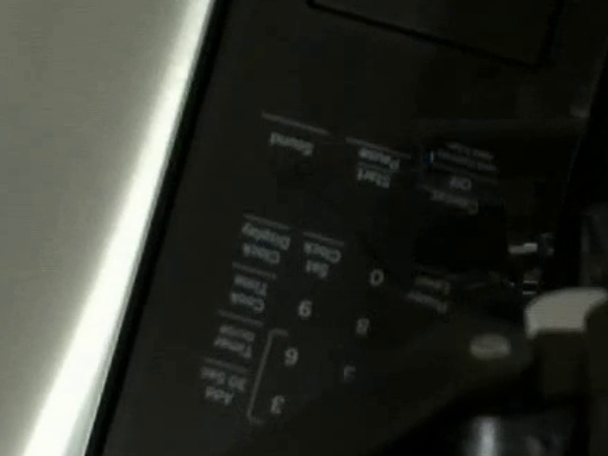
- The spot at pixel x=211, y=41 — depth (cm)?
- 27.8 cm
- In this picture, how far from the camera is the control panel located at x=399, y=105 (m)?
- 0.272 m
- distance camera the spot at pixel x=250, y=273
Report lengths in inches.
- 11.1 in
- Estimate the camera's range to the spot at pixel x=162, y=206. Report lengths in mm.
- 283 mm
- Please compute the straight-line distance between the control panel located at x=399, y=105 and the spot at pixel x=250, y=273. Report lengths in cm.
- 6.0 cm
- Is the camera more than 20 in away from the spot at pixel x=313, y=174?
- no
